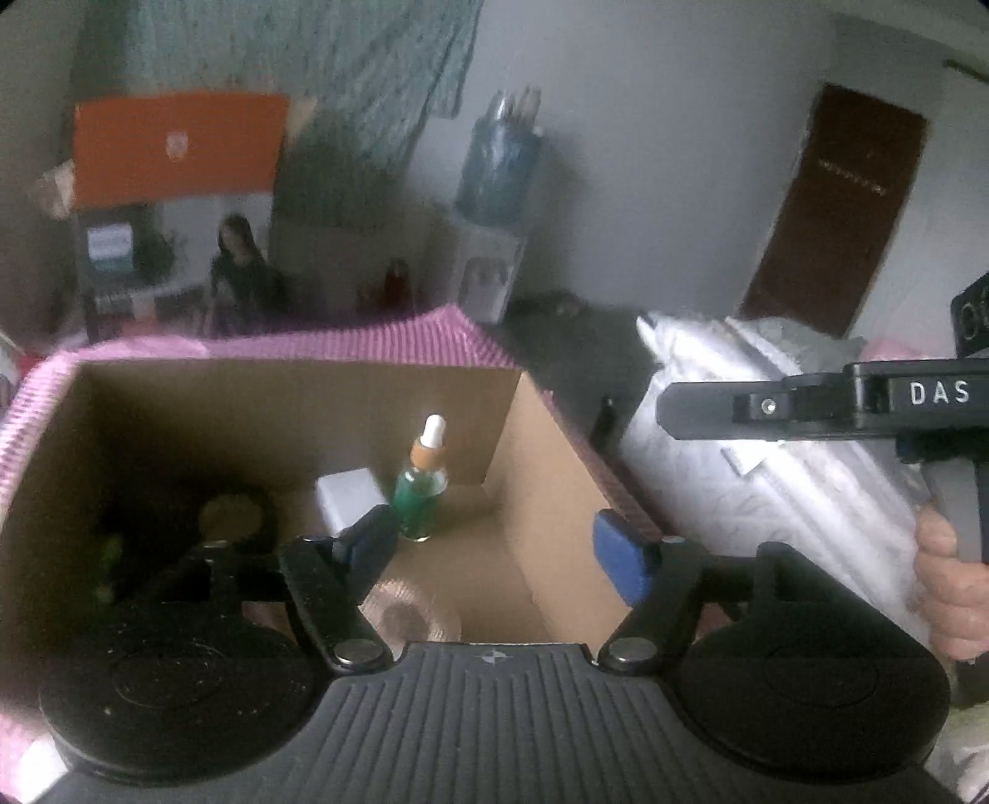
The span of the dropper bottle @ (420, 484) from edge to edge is 2.9 centimeters.
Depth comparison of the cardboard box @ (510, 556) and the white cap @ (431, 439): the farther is the cardboard box.
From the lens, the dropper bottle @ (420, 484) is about 28.6 centimeters away.
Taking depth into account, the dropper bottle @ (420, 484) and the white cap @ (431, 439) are 3.3 centimeters apart.
